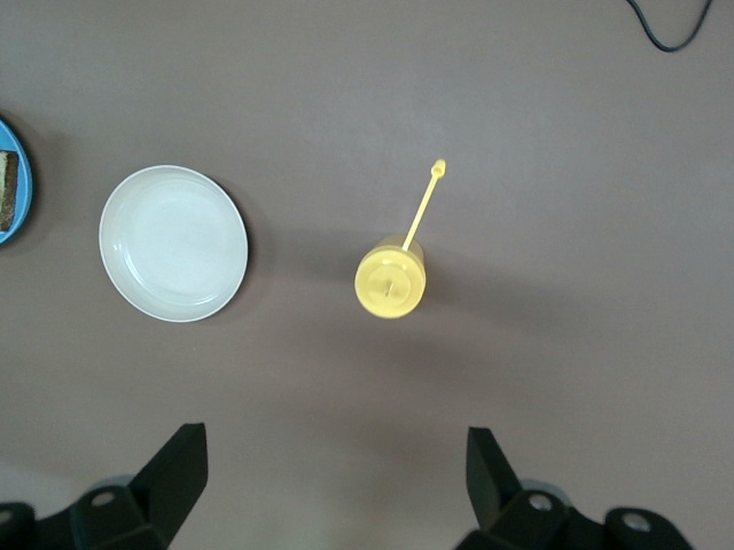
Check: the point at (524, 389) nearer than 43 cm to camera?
No.
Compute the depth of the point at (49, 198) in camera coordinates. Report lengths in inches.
About 23.2 in.
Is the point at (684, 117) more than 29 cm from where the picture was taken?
Yes.
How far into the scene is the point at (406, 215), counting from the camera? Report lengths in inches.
About 21.3 in.
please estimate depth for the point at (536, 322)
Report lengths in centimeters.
About 54.4 cm.
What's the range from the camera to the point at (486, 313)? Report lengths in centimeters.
About 54.9 cm.
